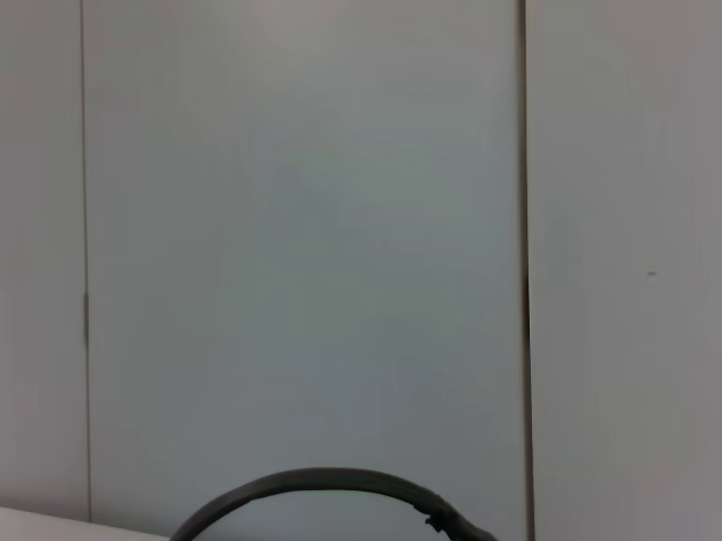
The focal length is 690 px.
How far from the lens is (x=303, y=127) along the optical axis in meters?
0.523

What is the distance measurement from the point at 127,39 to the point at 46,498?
41.6cm

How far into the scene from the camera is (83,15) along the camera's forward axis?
2.037 feet

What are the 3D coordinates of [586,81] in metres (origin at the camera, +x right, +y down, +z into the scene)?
(0.139, -0.116, 0.430)

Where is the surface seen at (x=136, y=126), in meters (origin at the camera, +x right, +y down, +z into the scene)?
(-0.190, -0.122, 0.597)

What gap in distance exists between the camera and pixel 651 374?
41.4 cm

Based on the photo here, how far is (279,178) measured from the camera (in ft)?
1.749

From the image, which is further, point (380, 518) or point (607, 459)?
point (380, 518)

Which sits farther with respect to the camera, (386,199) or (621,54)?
(386,199)

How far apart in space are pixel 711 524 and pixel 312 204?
329 mm

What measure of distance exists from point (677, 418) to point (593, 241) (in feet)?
0.375

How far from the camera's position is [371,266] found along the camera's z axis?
49.8 cm

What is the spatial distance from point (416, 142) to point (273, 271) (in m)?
0.148

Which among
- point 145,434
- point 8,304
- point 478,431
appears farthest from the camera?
point 8,304

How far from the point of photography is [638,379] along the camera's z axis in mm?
417

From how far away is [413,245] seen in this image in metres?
0.483

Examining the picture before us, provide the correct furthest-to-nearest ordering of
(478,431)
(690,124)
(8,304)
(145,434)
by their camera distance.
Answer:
(8,304), (145,434), (478,431), (690,124)

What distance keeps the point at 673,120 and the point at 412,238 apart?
0.177 meters

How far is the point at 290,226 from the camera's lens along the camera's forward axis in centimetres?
52.9

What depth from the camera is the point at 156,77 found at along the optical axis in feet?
1.927

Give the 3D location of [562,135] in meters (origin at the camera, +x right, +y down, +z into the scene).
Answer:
(0.126, -0.085, 0.437)

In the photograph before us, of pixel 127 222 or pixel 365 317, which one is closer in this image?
pixel 365 317

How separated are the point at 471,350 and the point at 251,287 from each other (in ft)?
0.603
